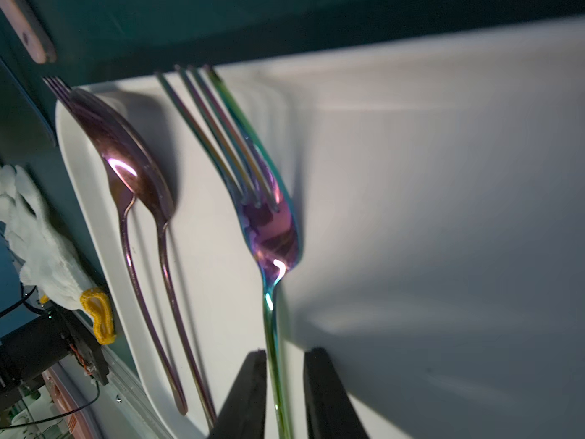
1. left or right: which way does the iridescent fork located at (250, 177) go to reach the white tray located at (455, 151)?
right
2. Which vertical direction in the frame moves the gripper toward the iridescent fork located at (250, 177)?
up
